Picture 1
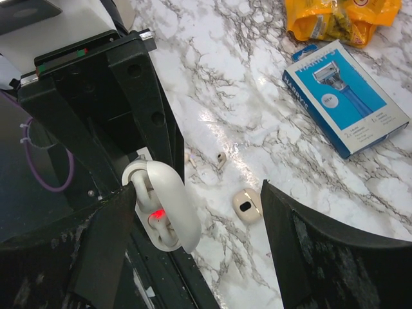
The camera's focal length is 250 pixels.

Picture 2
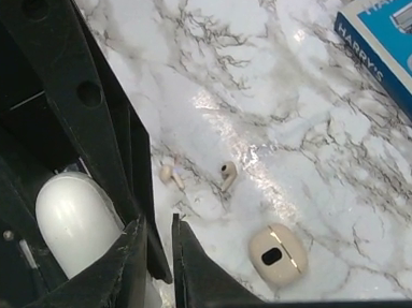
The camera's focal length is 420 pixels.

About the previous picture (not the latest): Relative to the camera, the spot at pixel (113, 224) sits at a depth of four inches.
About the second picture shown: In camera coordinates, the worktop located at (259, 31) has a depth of nineteen inches.
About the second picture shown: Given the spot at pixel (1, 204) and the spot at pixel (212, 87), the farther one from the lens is the spot at pixel (212, 87).
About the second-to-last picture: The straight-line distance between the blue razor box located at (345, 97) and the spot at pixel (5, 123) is twenty-seven inches.
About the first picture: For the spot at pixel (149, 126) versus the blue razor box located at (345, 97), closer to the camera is the spot at pixel (149, 126).
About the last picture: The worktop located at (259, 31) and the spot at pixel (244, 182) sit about seven inches from each other.
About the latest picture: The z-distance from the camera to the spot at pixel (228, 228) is seventeen inches.
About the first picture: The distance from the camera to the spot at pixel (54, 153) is twenty inches.
